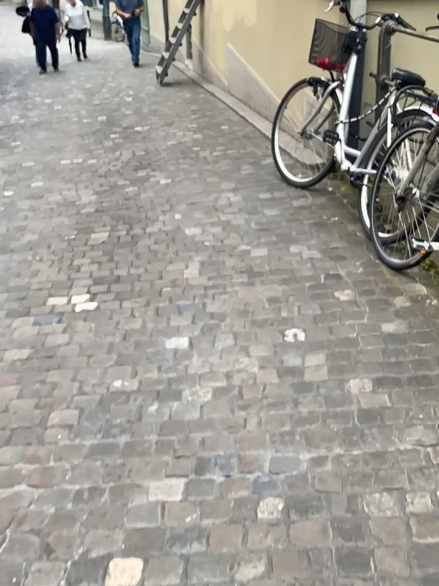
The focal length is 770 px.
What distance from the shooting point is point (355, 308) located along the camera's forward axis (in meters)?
3.28

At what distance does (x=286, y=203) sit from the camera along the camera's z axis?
467 centimetres

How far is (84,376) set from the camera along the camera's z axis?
9.50ft

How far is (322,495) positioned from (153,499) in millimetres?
478

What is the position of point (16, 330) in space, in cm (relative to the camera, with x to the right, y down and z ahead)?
(-85, 15, 332)

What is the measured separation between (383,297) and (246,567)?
66.8 inches

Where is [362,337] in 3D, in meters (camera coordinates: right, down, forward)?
(0.56, 0.17, 3.03)

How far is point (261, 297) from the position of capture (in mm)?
3440

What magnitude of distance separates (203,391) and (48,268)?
1.53 metres

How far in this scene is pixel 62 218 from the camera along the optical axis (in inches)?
186

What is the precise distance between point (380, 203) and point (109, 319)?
1776 mm

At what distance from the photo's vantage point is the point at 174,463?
236 cm

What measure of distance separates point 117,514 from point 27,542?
0.80 feet

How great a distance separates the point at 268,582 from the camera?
1.90 metres

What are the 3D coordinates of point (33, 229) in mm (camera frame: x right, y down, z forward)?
(-1077, -374, 4571)

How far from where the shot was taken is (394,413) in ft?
8.27

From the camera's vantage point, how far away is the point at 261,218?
14.6ft
